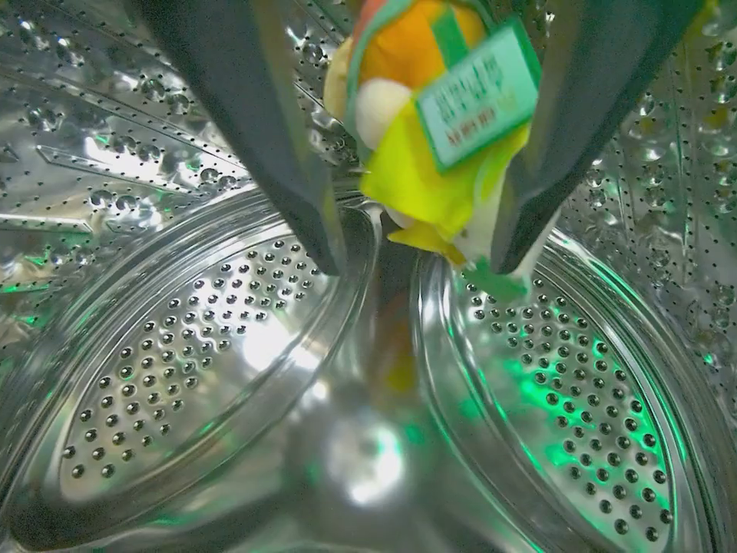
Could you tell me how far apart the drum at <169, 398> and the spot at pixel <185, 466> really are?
0.057 metres.
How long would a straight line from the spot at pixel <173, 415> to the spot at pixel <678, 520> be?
0.375 metres.
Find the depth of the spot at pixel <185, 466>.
0.282 metres.
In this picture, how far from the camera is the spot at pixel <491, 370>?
0.305 metres.
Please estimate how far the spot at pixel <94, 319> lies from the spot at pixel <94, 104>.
0.166 metres.
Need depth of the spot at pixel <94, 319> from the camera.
0.318 metres.
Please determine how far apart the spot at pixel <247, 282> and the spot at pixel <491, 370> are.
0.231 metres.
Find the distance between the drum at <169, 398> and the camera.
0.312 metres.
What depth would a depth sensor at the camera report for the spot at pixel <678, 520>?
0.222 metres.
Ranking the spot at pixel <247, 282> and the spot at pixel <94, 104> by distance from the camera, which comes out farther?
The spot at pixel <247, 282>.
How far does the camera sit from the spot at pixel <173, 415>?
0.305 metres.
